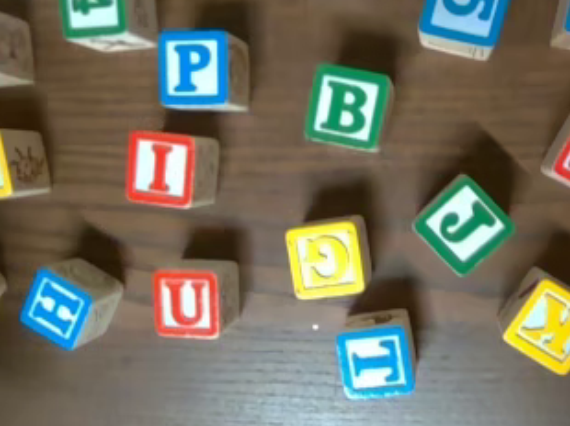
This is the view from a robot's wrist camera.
<question>Keeping the yellow block @ 556,325 where it is, which way must the green-faced cube @ 352,98 be moved to reach it, right or left?</question>
<answer>right</answer>
<question>Does the yellow block @ 556,325 need to move down or up in the image so that it reaches the green-faced cube @ 352,98?</question>
<answer>up</answer>
<question>In the robot's view, is the green-faced cube @ 352,98 narrower than 1.6 centimetres?</question>
<answer>no</answer>
